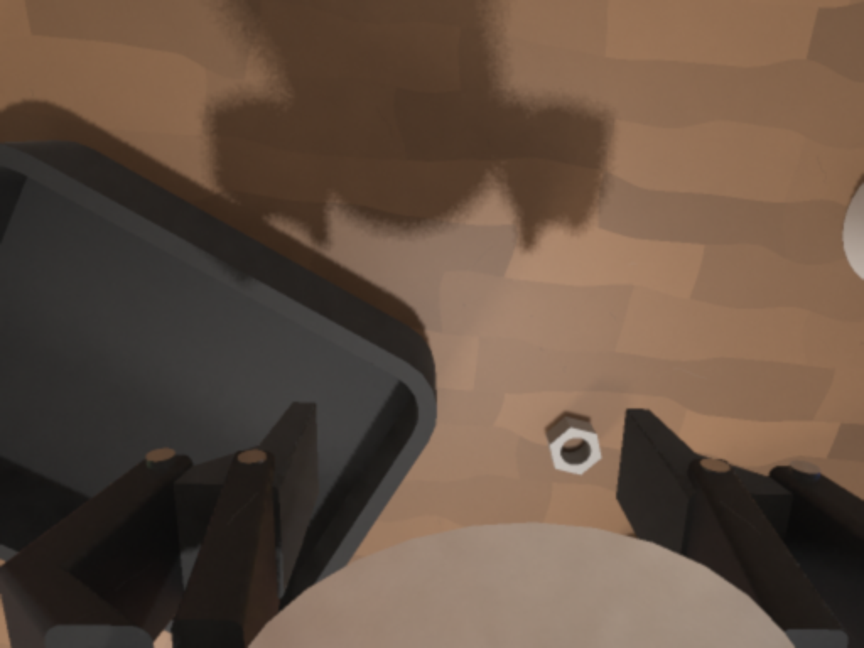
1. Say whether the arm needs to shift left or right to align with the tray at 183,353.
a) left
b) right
a
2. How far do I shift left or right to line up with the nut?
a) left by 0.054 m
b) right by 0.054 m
b
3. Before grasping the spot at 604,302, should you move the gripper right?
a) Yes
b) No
a
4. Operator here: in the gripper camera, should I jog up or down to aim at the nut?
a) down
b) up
a
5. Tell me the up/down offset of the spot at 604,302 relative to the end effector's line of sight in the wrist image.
up by 0.006 m
